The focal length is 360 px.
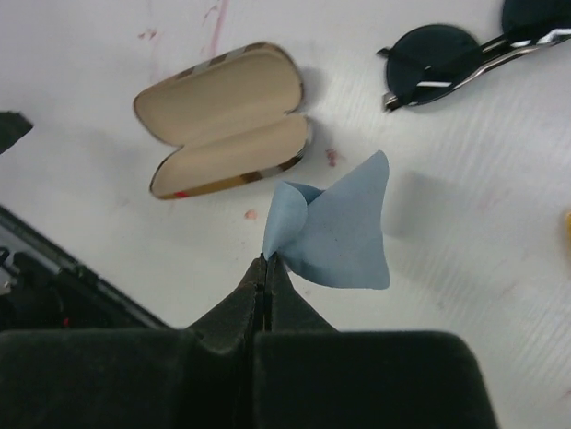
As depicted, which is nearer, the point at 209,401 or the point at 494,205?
the point at 209,401

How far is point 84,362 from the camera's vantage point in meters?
0.032

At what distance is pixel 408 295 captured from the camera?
277 millimetres

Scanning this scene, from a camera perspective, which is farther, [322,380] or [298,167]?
[298,167]

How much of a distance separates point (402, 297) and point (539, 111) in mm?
156

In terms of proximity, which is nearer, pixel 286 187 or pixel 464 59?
pixel 286 187

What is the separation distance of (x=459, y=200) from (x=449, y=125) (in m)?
0.053

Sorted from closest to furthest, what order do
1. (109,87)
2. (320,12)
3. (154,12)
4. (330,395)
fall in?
(330,395), (320,12), (154,12), (109,87)

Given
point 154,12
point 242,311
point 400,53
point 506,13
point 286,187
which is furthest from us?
point 154,12

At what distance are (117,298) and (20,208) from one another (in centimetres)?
21.1

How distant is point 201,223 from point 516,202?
266mm

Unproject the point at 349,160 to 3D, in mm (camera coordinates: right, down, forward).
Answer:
(50, -43, 286)

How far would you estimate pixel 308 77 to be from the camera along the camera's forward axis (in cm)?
29.3

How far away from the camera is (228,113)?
12.90 inches

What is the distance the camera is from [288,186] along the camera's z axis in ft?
0.488

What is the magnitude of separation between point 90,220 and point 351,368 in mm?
468

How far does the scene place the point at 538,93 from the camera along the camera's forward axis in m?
0.227

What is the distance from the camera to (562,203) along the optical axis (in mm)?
228

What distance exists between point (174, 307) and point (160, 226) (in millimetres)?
88

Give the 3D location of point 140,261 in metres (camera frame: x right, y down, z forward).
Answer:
(-0.162, 0.053, 0.402)

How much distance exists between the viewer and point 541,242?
0.235 metres

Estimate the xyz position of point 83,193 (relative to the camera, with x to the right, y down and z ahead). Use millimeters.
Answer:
(-244, -26, 433)

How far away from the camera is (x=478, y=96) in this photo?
0.242 meters
